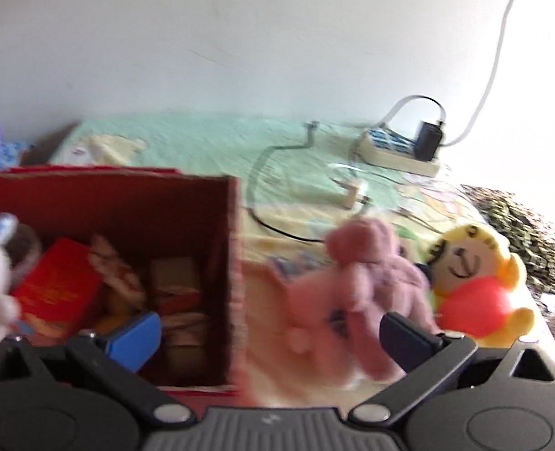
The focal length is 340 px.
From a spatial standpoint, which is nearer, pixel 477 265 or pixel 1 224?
pixel 1 224

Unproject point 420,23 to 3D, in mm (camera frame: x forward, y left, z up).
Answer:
(563, -294, 417)

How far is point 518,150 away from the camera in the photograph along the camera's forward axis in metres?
0.821

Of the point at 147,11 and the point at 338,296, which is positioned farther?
the point at 147,11

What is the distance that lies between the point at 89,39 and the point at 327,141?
0.515m

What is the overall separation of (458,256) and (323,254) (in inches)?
6.57

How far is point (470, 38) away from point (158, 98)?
0.691 meters

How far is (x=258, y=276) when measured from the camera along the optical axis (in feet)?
1.243

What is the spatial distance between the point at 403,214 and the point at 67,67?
68.5 centimetres

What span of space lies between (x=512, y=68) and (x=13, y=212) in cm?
101.9

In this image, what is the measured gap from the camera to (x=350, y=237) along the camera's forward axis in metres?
0.306

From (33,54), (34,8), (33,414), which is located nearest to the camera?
(33,414)

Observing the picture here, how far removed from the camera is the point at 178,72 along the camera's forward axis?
0.590m

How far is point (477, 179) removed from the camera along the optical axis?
2.878ft

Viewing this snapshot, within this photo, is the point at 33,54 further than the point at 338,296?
Yes

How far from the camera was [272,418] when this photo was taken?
0.192ft

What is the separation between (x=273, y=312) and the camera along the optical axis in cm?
34.7

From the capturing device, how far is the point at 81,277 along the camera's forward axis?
280 millimetres

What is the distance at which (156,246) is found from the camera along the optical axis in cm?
33.1

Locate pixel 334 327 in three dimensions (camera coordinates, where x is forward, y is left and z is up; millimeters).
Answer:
(290, -51, -91)

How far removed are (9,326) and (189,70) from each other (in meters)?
0.545

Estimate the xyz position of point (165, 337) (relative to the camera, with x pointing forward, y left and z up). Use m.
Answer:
(0.266, 0.095, -0.095)

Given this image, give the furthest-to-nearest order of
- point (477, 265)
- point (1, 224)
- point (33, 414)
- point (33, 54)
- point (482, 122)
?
point (482, 122), point (33, 54), point (477, 265), point (1, 224), point (33, 414)
